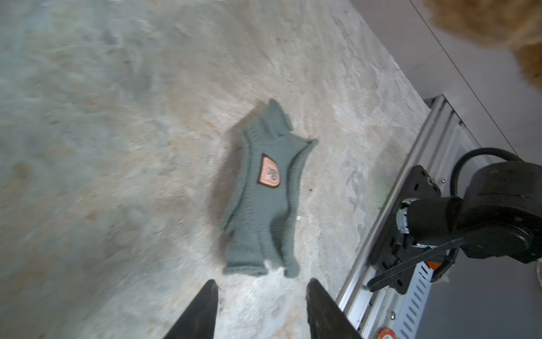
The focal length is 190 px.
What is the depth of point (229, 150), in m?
0.229
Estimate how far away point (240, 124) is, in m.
0.241
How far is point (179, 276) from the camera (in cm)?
18.6
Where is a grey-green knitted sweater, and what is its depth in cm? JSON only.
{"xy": [258, 220], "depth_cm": 19.4}
